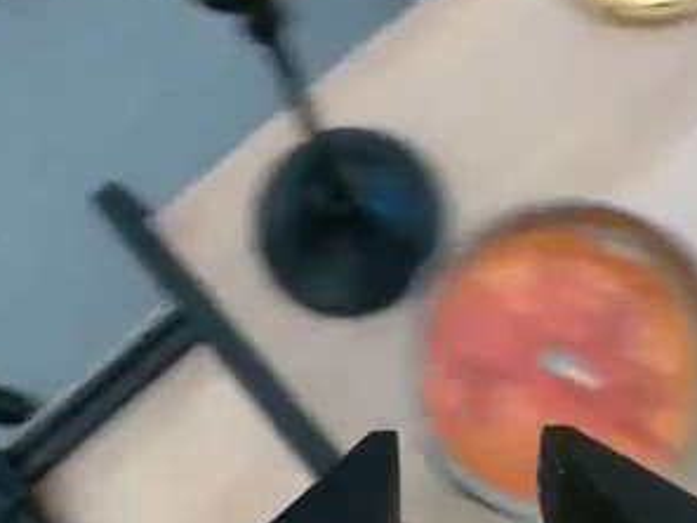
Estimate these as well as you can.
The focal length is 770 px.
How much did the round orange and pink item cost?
I can't tell its price from a photo.
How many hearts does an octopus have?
Three hearts
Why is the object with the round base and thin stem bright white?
It isn't white; the object with the round base and thin stem is black.
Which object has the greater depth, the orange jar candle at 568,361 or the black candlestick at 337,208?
the black candlestick
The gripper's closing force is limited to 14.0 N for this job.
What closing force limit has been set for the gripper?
The gripper's closing force is limited to 14.0 N.
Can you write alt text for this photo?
A blurry view from above of a pale beige surface holding a black object with a round base and a round container with orange and pink contents.
